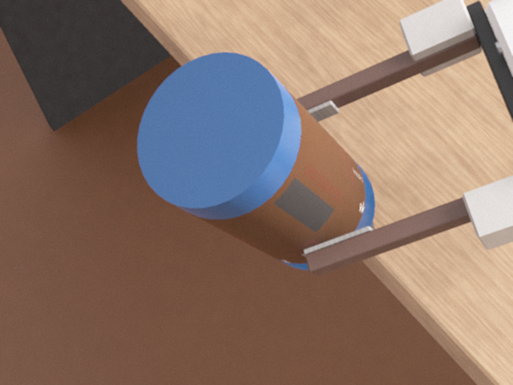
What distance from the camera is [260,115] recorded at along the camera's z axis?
250 mm

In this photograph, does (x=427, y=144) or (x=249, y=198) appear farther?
(x=427, y=144)

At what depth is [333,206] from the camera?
29.4cm

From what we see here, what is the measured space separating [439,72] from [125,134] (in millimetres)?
1117

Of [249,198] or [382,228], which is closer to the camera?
[249,198]

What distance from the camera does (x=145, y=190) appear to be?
156.9 centimetres

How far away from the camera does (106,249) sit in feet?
4.96

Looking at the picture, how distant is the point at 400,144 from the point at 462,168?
0.05 metres

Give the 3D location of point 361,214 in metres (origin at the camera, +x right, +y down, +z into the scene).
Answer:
(0.045, 0.009, 0.320)

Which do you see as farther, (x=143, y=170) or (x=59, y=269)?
(x=59, y=269)

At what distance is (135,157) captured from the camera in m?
1.60

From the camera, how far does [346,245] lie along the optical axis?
0.983 feet

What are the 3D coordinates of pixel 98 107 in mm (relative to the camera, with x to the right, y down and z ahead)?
(-350, -187, 1655)

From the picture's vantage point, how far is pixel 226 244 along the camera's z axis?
4.981 ft

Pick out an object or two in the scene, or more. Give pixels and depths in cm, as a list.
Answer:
- bottle [250,159]: 24.7 cm

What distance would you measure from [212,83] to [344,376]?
3.998 feet

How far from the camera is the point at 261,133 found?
9.77 inches

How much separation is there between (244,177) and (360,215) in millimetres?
89
